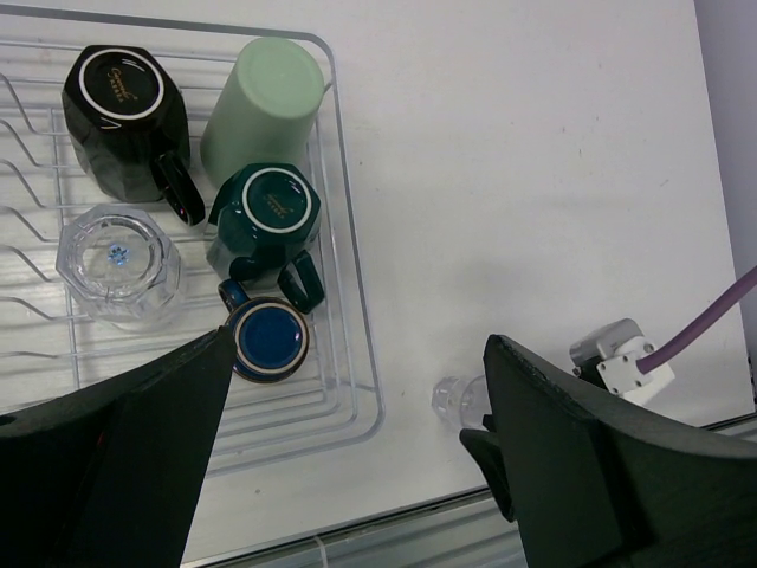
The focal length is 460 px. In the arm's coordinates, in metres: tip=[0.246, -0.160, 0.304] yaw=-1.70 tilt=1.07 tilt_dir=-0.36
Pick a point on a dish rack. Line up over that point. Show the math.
Dish rack: at (56, 352)
Going straight down, the gripper lands at: (265, 345)
Error right in the picture ≈ -0.150 m
Error up in the picture ≈ -0.007 m
Picture right, in the arm's axes = (cos(yaw), sin(yaw)) = (cos(-1.70), sin(-1.70)) = (-0.129, -0.992)
Picture up, in the arm's axes = (-sin(yaw), cos(yaw)) = (0.992, -0.129)
Move = error right * picture right + error up * picture up = -0.150 * (-0.129, -0.992) + (-0.007) * (0.992, -0.129) = (0.012, 0.150) m
Goal = tip + move = (0.246, -0.160) + (0.012, 0.150) = (0.258, -0.010) m
Distance to move = sqrt(0.012^2 + 0.150^2) = 0.150 m
Lined up already (within 0.02 m)? 0.150 >= 0.02, so no
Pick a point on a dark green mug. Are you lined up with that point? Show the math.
Dark green mug: at (264, 221)
Going straight down, the gripper lands at: (265, 345)
Error right in the picture ≈ -0.009 m
Error up in the picture ≈ 0.082 m
Picture right, in the arm's axes = (cos(yaw), sin(yaw)) = (cos(-1.70), sin(-1.70)) = (-0.129, -0.992)
Picture up, in the arm's axes = (-sin(yaw), cos(yaw)) = (0.992, -0.129)
Move = error right * picture right + error up * picture up = -0.009 * (-0.129, -0.992) + 0.082 * (0.992, -0.129) = (0.083, -0.002) m
Goal = tip + move = (0.246, -0.160) + (0.083, -0.002) = (0.329, -0.162) m
Distance to move = sqrt(0.083^2 + (-0.002)^2) = 0.083 m
Lined up (within 0.02 m)? 0.083 >= 0.02, so no
